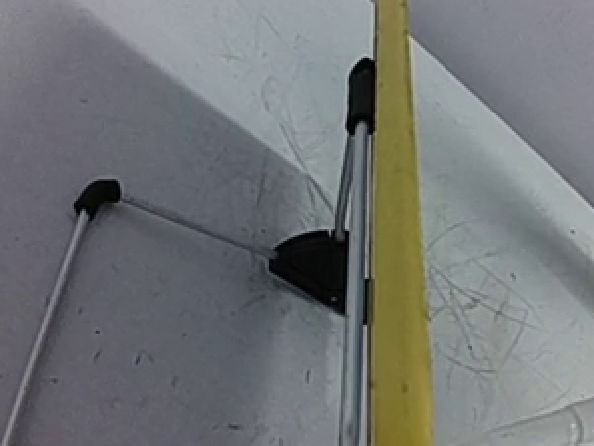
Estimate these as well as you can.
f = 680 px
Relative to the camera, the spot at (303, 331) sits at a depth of 343 mm.
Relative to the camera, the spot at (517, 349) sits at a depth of 442 mm.
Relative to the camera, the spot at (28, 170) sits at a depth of 299 mm.
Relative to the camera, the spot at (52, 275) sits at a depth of 276 mm.
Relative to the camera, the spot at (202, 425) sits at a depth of 277 mm.
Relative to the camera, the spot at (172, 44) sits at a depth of 415 mm.
